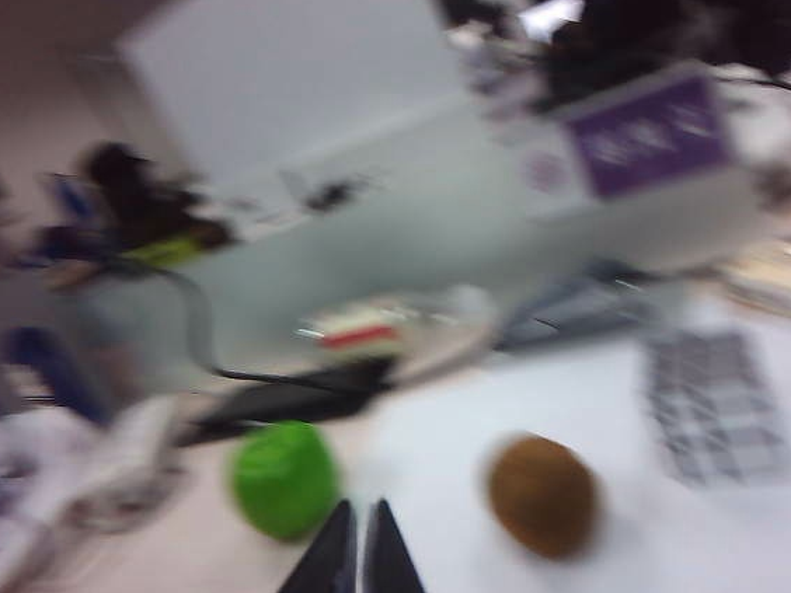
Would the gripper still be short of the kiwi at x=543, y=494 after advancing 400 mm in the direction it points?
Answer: nope
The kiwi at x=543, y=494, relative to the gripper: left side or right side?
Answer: right
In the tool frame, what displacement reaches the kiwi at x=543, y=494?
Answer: right by 69 mm; down by 198 mm; forward by 161 mm
